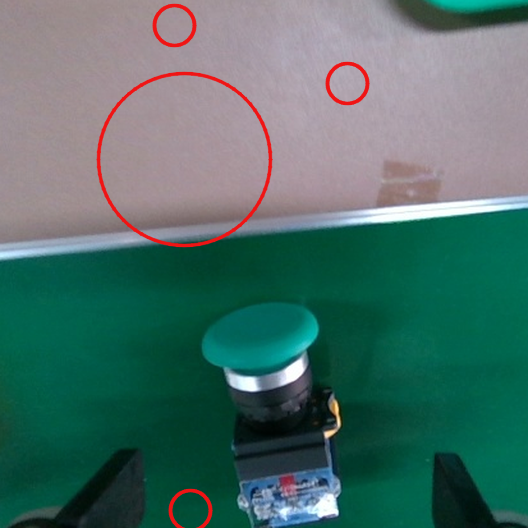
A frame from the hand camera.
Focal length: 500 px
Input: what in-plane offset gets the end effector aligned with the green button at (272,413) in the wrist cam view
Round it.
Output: left: 1 centimetre; up: 2 centimetres
